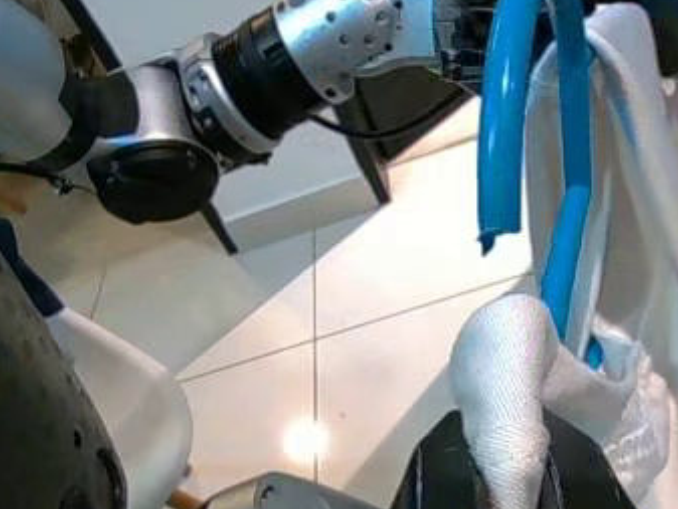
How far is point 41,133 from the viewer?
404 mm

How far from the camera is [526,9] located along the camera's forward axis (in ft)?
0.400

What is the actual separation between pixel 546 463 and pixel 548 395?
1.4 centimetres

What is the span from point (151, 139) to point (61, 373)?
157mm

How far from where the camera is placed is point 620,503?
7.5 centimetres

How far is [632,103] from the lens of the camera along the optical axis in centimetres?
17.3

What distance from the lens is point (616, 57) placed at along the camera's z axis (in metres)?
0.176

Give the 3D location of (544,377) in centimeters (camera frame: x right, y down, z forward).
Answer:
(2.4, 1.4, 9.3)

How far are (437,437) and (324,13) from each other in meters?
0.370

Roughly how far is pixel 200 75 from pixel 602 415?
367 millimetres

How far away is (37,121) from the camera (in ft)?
1.305

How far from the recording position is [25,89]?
0.385 m

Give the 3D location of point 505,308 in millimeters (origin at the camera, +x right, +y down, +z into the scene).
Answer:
(21, 7, 103)

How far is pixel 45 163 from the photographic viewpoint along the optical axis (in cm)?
42.1

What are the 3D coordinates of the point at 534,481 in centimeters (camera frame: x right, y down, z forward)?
(2.0, 2.3, 8.0)

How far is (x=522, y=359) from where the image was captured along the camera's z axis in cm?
9.0
